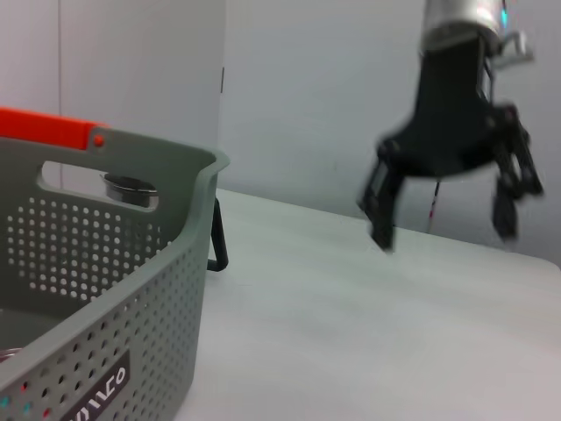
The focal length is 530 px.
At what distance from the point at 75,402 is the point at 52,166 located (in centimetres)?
39.9

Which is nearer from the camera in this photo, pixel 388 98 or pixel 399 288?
pixel 399 288

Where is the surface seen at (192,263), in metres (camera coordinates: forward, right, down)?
(0.359, -0.055, 0.033)

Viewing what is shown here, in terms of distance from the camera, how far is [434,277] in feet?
2.272

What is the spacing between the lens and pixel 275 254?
695 mm

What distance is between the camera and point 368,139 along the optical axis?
2.915 feet

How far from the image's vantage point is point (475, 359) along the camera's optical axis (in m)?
0.524

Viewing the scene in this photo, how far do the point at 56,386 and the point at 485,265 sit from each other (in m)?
0.653

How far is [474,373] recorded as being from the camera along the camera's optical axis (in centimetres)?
50.1

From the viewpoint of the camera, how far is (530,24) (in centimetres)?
79.5

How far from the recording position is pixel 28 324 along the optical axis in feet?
1.564

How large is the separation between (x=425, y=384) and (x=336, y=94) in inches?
21.11

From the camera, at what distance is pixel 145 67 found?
702mm

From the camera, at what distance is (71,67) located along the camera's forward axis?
0.573m

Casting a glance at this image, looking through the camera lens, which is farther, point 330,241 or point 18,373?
point 330,241

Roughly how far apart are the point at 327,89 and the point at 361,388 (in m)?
0.553

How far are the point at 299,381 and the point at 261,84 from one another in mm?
579

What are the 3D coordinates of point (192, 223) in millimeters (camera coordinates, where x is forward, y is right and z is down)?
(332, -51, 6)

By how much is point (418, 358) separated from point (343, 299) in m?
0.116

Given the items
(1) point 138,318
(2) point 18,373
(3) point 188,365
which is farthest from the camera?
(3) point 188,365

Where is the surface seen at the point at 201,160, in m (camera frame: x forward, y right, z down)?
(0.403, -0.056, -0.040)

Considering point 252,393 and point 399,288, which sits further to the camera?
point 399,288

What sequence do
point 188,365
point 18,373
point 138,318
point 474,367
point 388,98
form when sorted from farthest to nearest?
point 388,98, point 474,367, point 188,365, point 138,318, point 18,373
